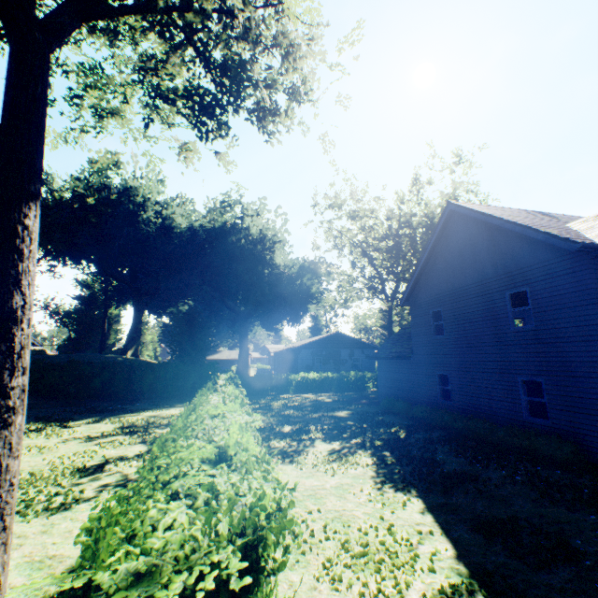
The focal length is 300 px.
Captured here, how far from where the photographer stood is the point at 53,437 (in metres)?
13.5

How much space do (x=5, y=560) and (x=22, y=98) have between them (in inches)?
240

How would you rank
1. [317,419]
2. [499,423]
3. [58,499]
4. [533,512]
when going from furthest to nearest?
1. [317,419]
2. [499,423]
3. [58,499]
4. [533,512]

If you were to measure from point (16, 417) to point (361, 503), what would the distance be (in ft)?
22.8

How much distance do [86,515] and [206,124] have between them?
33.5 ft

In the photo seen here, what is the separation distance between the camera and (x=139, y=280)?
44344mm

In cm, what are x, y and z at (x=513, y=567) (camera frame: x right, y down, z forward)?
(351, 440, 490)

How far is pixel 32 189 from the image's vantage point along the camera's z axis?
4.27 meters

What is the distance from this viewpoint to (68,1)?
543 cm

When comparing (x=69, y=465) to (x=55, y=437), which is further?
(x=55, y=437)

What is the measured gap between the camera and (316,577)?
468 centimetres

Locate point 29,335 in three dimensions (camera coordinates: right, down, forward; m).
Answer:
(-3.62, 0.50, 4.01)

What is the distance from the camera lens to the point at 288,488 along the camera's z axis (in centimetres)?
239

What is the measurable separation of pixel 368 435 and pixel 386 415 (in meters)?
5.23

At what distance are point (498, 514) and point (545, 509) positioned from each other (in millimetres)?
1186

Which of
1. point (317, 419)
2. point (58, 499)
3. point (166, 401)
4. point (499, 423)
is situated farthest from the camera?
point (166, 401)

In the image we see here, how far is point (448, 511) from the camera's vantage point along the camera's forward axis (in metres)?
6.70

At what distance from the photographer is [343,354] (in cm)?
3769

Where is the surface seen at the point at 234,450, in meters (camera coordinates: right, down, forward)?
(-0.81, 1.89, 3.71)

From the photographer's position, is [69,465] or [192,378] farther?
[192,378]

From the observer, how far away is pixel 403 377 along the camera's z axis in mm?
20047

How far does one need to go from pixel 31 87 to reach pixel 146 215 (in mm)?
42052

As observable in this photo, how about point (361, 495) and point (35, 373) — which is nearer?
point (361, 495)
